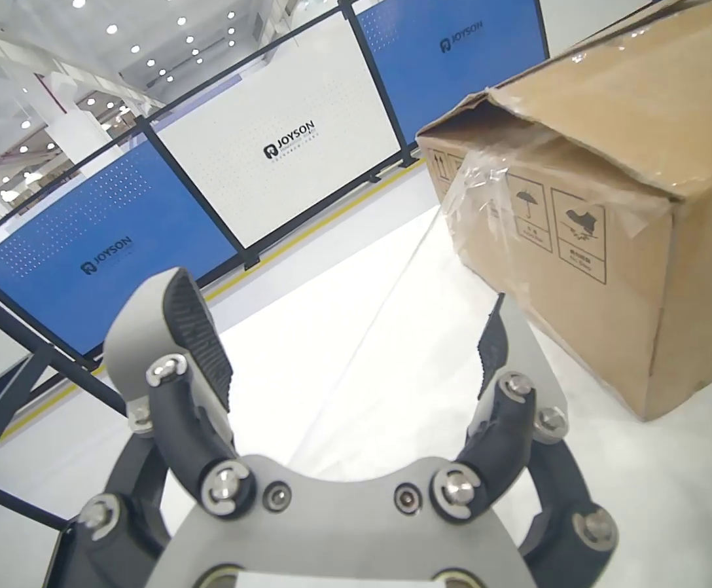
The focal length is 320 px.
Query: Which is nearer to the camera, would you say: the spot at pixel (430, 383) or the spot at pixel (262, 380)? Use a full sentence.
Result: For the spot at pixel (430, 383) versus the spot at pixel (262, 380), closer to the camera is the spot at pixel (430, 383).
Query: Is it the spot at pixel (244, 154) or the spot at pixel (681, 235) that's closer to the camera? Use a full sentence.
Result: In the depth comparison of the spot at pixel (244, 154) and the spot at pixel (681, 235), the closer one is the spot at pixel (681, 235).
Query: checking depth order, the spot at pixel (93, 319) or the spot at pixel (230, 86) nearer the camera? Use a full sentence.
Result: Between the spot at pixel (93, 319) and the spot at pixel (230, 86), the one closer to the camera is the spot at pixel (230, 86).
